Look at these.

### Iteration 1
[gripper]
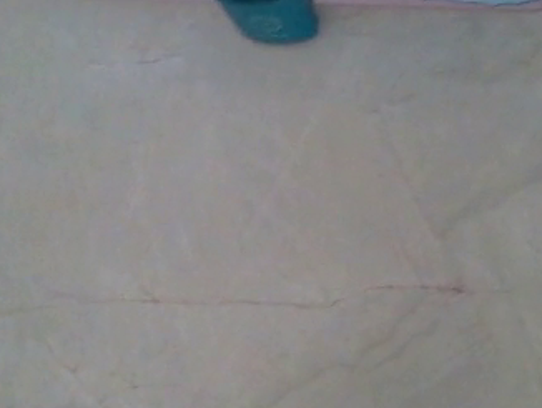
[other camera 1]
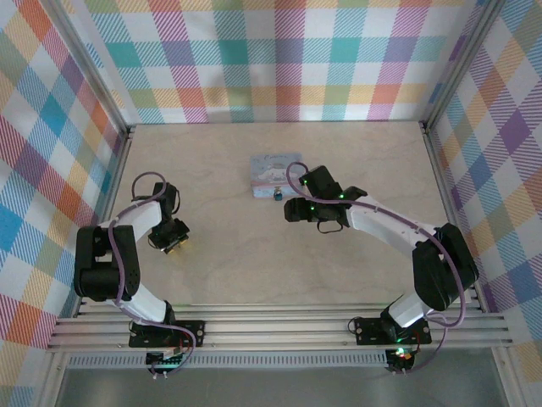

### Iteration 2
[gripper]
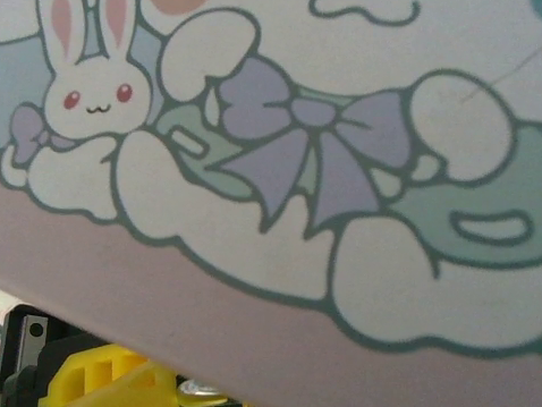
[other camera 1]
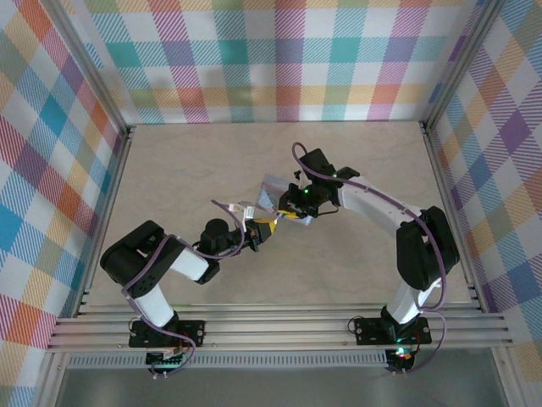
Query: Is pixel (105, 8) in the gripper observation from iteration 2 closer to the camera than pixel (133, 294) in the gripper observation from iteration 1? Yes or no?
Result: yes
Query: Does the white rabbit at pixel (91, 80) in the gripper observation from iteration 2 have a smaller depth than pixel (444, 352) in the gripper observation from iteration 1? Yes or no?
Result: yes
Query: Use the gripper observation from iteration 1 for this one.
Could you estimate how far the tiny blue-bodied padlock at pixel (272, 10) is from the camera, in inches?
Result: 7.5 inches
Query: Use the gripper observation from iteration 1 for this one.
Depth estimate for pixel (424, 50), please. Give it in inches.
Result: 7.7 inches
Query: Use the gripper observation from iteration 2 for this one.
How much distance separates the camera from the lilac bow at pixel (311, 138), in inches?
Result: 2.3 inches
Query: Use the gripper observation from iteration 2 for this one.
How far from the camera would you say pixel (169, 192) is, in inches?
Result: 2.4 inches
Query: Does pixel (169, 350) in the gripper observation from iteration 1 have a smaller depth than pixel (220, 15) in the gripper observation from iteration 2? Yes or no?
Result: no
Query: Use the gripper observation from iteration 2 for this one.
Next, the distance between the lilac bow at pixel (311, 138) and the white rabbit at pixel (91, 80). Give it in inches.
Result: 1.4 inches
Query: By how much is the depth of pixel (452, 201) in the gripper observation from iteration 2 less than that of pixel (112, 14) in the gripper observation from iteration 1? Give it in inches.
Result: 7.1 inches
